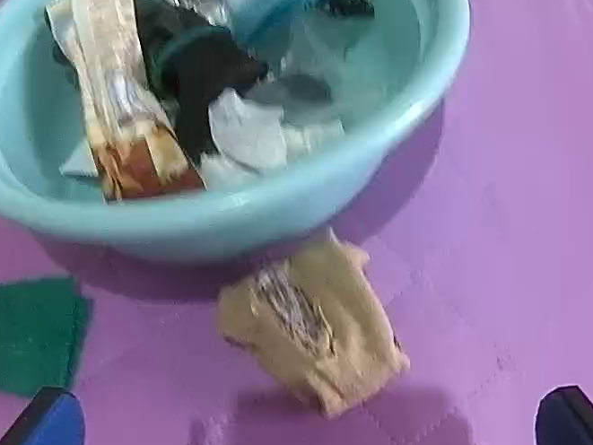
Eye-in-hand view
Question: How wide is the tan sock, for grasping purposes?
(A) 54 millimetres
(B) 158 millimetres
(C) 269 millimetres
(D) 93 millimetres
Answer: A

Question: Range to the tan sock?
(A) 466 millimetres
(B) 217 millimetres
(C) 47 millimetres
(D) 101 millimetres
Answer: B

